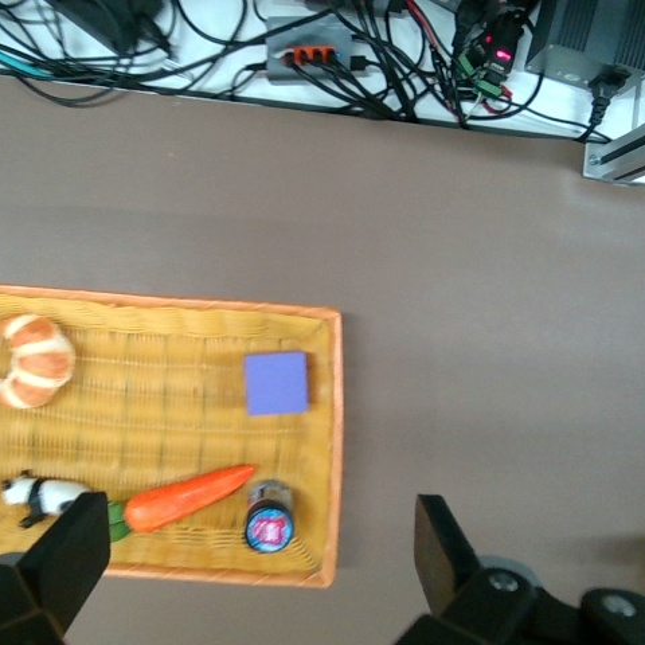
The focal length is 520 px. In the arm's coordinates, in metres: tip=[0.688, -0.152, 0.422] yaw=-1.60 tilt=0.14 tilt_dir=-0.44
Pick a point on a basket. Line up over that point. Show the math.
Basket: at (148, 415)
Where the gripper would land: (265, 404)
Offset right in the picture ≈ -0.131 m
Offset up in the picture ≈ -0.016 m
Picture right, in the arm's axes = (cos(yaw), sin(yaw)) = (cos(-1.60), sin(-1.60)) = (-0.029, -1.000)
Picture up, in the arm's axes = (-sin(yaw), cos(yaw)) = (1.000, -0.029)
Move = offset right × picture right + offset up × picture up = -0.131 × (-0.029, -1.000) + (-0.016) × (1.000, -0.029) = (-0.012, 0.131) m
Goal = tip + move = (0.688, -0.152) + (-0.012, 0.131) = (0.676, -0.021) m
Length of the move = √((-0.012)² + 0.131²) = 0.132 m
Lined up before the move (within 0.02 m)? 0.132 ≥ 0.02, so no
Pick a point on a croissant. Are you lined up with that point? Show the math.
Croissant: at (43, 355)
Where the gripper would land: (265, 404)
Offset right in the picture ≈ -0.225 m
Offset up in the picture ≈ 0.053 m
Picture right, in the arm's axes = (cos(yaw), sin(yaw)) = (cos(-1.60), sin(-1.60)) = (-0.029, -1.000)
Picture up, in the arm's axes = (-sin(yaw), cos(yaw)) = (1.000, -0.029)
Move = offset right × picture right + offset up × picture up = -0.225 × (-0.029, -1.000) + 0.053 × (1.000, -0.029) = (0.060, 0.223) m
Goal = tip + move = (0.688, -0.152) + (0.060, 0.223) = (0.748, 0.071) m
Length of the move = √(0.060² + 0.223²) = 0.231 m
Lined up (within 0.02 m)? 0.231 ≥ 0.02, so no
